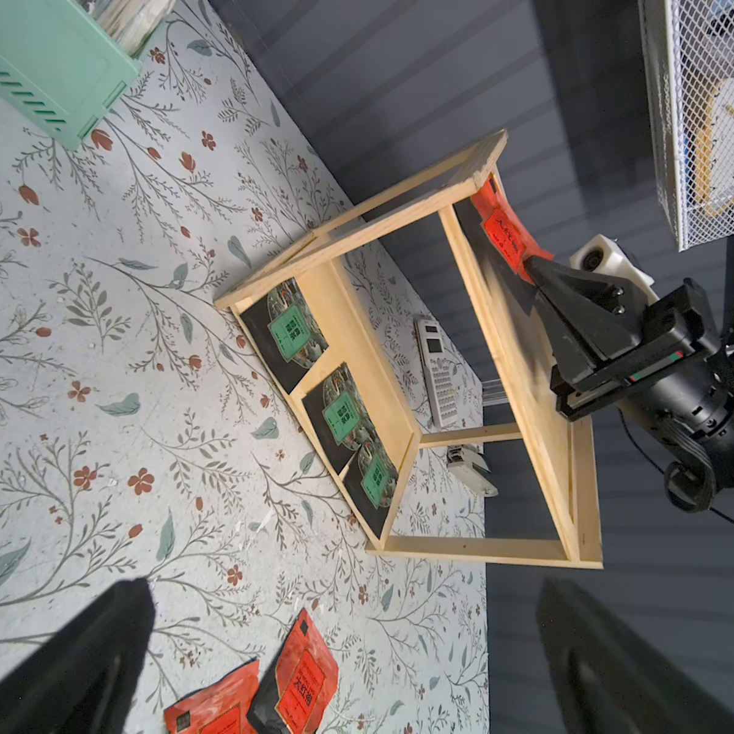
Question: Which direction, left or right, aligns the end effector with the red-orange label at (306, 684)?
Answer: Left

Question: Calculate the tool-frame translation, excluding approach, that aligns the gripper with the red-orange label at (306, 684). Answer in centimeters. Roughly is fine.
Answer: Left 3 cm, down 30 cm

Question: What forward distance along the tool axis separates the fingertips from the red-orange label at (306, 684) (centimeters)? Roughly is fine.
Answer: 14 cm

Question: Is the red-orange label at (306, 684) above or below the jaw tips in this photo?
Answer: Below

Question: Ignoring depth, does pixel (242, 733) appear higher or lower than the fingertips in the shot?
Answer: Lower

